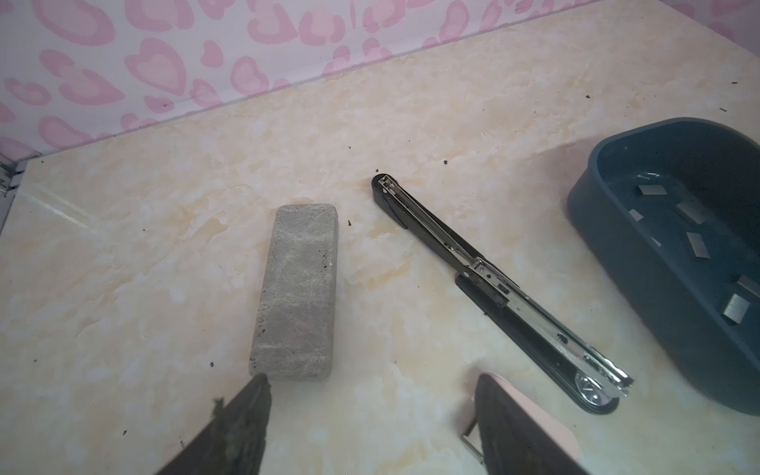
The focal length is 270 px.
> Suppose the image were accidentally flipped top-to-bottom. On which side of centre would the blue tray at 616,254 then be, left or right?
right
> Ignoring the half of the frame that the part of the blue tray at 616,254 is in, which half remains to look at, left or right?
left
